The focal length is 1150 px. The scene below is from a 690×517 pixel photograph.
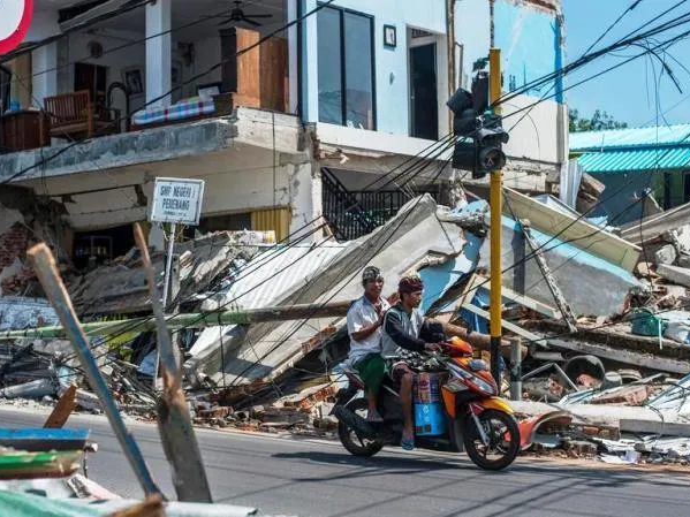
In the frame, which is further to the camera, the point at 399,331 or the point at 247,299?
the point at 247,299

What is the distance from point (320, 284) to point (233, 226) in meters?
5.63

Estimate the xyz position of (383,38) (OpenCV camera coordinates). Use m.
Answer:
(0.76, -4.40, 23.05)

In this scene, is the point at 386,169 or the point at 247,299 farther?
the point at 386,169

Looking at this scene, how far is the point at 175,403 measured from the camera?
402 centimetres

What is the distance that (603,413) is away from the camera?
1290 cm

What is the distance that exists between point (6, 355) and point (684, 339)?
414 inches

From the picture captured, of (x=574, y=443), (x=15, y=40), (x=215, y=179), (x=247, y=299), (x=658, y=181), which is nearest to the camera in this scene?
(x=15, y=40)

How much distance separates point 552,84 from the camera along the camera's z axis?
2790 centimetres

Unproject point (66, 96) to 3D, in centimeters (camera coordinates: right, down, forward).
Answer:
(-563, -328, 2312)

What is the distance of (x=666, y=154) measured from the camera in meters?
34.3

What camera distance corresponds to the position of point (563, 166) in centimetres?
2761

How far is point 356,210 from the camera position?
2288 cm

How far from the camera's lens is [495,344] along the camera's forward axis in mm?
13749

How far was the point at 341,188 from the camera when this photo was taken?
22540mm

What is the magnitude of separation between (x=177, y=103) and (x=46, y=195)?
519 cm

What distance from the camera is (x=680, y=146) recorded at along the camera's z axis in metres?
34.2

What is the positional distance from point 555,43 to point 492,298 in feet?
49.9

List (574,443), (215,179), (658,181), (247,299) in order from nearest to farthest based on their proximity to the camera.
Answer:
1. (574,443)
2. (247,299)
3. (215,179)
4. (658,181)

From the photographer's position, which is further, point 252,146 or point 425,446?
point 252,146

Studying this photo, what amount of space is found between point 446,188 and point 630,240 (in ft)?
13.6

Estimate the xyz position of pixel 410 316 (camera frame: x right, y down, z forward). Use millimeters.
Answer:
(624, 548, 10969)

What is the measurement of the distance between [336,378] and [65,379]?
4345 mm
